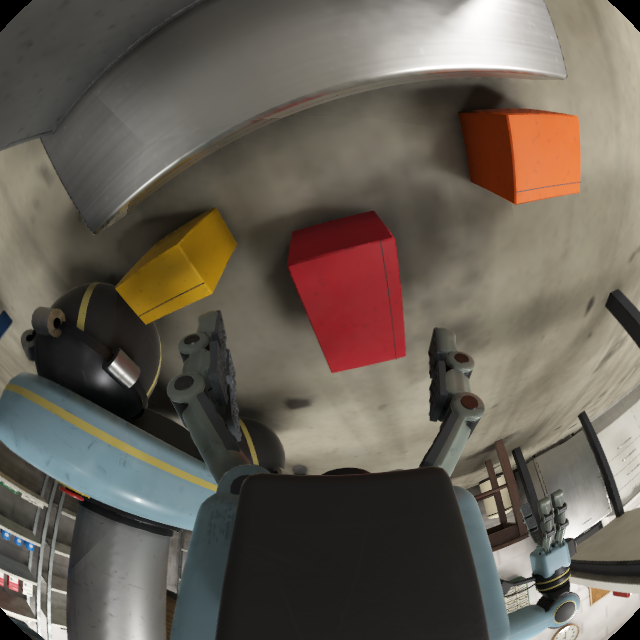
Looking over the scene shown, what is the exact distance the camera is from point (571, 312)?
0.359m

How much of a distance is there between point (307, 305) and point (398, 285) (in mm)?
83

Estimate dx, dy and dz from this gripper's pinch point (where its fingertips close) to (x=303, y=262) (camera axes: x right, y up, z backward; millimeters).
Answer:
(-19, 59, -58)

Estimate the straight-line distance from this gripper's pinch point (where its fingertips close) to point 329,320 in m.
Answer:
0.101

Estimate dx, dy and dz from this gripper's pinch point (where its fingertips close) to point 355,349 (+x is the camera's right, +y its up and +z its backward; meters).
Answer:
(0.032, -0.019, -0.129)

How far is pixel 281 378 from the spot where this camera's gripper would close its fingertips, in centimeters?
30.3

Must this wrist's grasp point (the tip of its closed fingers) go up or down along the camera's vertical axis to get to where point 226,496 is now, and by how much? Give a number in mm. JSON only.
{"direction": "down", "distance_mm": 27}

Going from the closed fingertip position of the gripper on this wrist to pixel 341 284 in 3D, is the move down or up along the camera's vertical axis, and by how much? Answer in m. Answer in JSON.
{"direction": "up", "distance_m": 0.043}

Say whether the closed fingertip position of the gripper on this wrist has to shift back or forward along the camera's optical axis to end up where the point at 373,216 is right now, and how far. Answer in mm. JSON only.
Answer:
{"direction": "forward", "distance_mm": 89}

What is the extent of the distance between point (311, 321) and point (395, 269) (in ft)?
0.299

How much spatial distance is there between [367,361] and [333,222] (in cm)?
15.6

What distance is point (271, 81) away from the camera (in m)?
0.109

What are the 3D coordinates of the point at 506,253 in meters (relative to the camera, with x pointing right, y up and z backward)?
(0.252, 0.090, -0.279)

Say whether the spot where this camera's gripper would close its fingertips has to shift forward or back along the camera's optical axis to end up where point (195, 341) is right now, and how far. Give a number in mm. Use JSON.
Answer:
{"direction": "back", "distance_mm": 40}

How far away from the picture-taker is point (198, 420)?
71 mm

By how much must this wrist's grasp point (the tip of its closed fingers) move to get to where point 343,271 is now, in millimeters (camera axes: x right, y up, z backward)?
(14, 53, -65)

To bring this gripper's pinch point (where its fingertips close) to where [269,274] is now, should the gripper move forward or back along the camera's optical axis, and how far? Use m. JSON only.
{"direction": "forward", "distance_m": 0.150}

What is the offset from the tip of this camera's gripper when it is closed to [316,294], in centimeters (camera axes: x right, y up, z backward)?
(-0.9, 3.5, -8.0)

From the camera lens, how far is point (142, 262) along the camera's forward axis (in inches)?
7.57

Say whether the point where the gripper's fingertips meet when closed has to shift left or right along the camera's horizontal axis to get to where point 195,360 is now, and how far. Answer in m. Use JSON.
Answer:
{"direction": "left", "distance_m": 0.057}
